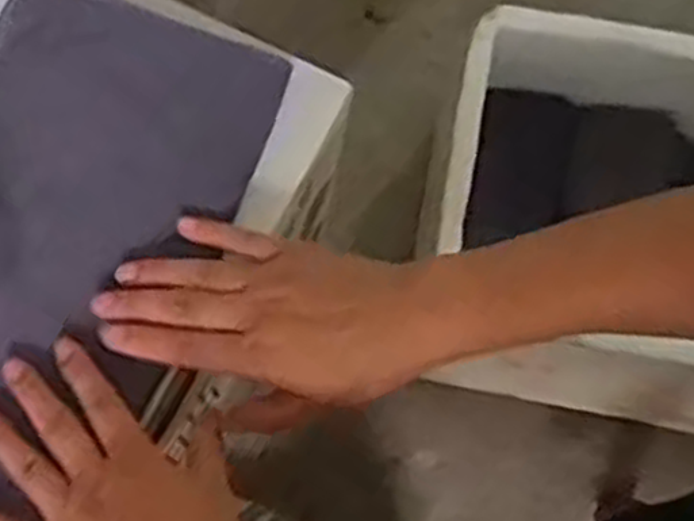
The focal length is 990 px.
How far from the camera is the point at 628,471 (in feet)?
2.909

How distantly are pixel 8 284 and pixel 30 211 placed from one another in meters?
0.044

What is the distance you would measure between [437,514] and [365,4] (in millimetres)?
517

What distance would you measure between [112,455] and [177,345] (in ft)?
0.221

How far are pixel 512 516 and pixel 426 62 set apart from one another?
1.513 ft

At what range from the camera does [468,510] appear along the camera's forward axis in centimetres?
88.6

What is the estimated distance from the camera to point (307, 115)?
0.577 meters

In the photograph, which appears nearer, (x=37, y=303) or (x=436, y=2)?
(x=37, y=303)

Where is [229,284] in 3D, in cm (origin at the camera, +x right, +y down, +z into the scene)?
(-6.0, 1.2, 50.5)

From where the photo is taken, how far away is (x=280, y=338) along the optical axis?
49.0cm

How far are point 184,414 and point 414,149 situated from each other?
54.8cm

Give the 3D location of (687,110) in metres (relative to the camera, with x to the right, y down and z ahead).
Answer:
(0.280, -0.123, 0.858)

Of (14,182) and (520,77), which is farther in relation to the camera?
(520,77)

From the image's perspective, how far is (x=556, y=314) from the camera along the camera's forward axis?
47.5 cm

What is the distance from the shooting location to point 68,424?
483 mm

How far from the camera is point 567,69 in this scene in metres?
0.834

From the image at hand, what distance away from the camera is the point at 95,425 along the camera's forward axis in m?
0.477

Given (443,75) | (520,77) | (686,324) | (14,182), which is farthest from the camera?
(443,75)

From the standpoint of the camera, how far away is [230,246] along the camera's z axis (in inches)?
20.39

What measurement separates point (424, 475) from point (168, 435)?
15.64 inches

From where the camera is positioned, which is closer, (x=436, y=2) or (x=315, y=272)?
(x=315, y=272)

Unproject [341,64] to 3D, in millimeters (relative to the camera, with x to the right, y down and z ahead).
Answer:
(-7, -202, 1043)

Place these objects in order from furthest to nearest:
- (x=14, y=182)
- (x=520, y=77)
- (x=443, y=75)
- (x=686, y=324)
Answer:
(x=443, y=75)
(x=520, y=77)
(x=14, y=182)
(x=686, y=324)
